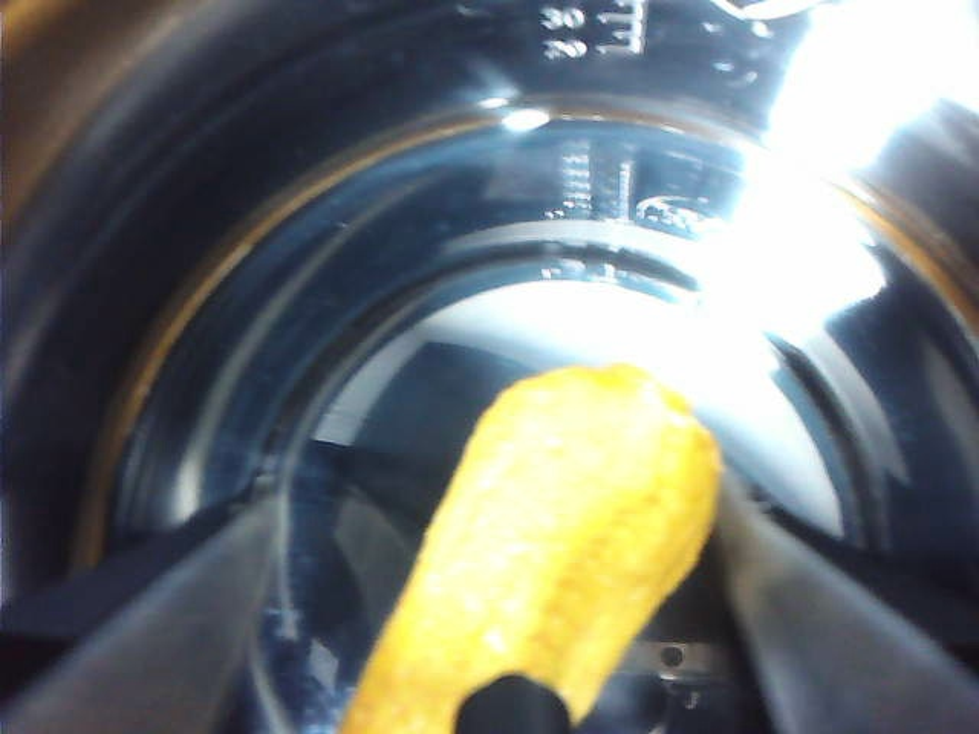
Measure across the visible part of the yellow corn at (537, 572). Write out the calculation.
Real size ≈ 3.7 cm
Endpoints: (431, 522), (646, 624)
Size in pixels = √((646 - 431)² + (624 - 522)²) = 238 px
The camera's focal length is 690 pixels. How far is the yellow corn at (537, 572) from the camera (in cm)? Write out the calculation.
Depth = focal length · real size / size in pixels = 690 · 3.7 / 238 = 10.7 cm
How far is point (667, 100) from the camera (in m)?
0.121
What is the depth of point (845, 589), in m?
0.092
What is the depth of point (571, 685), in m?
0.100
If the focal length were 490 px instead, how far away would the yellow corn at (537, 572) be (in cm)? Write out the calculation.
Depth = focal length · real size / size in pixels = 490 · 3.7 / 238 = 7.6 cm
